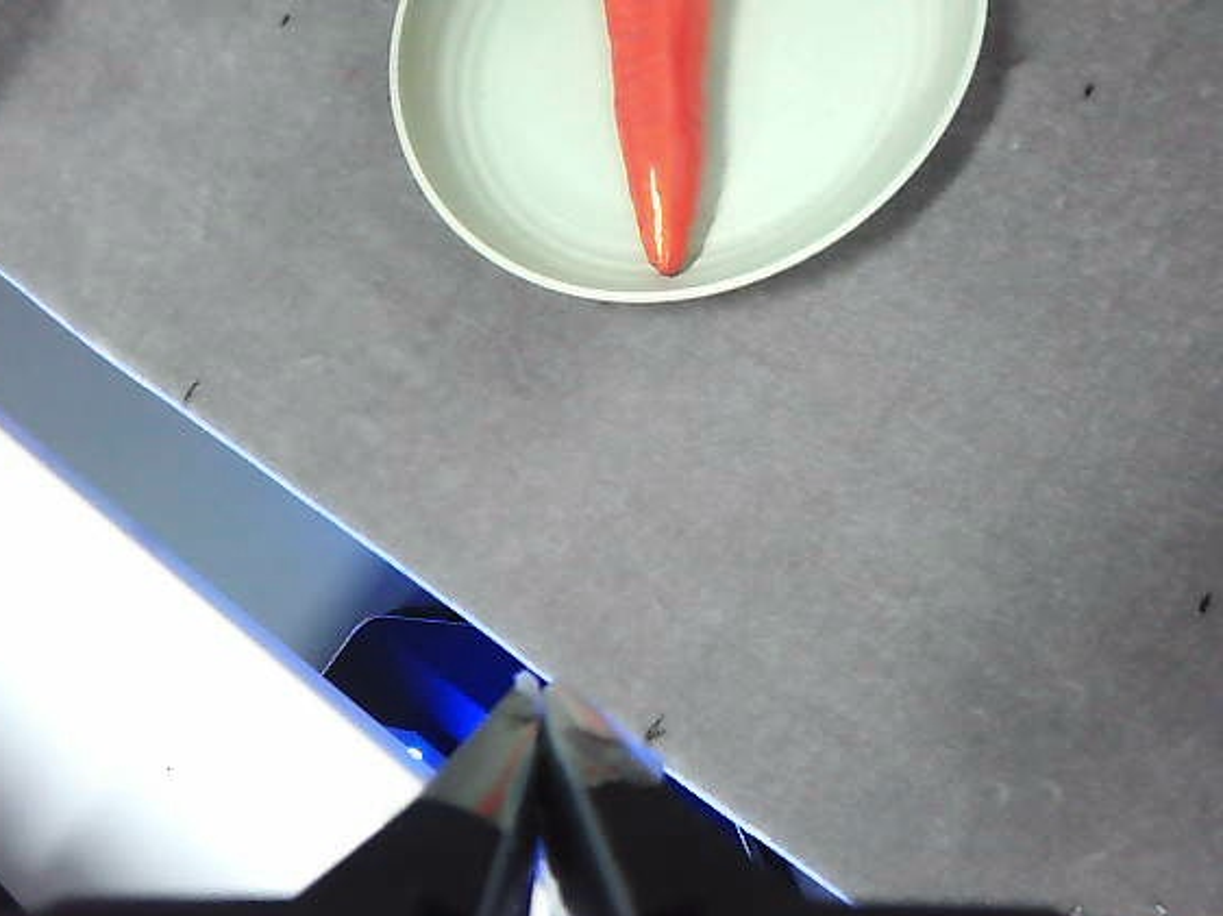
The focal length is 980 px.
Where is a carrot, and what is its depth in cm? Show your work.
Position in the image: (653, 33)
Opposite edges: (621, 138), (703, 138)
Span in pixels = 703 - 621 = 82 px
Actual span ≈ 2.7 cm
Distance from the camera = focal length · actual span / span in pixels = 980 · 2.7 / 82 = 32.3 cm
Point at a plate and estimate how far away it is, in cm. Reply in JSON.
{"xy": [834, 92], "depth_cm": 33.2}
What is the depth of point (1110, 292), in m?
0.30
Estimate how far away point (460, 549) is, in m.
0.34
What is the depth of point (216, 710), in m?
0.35
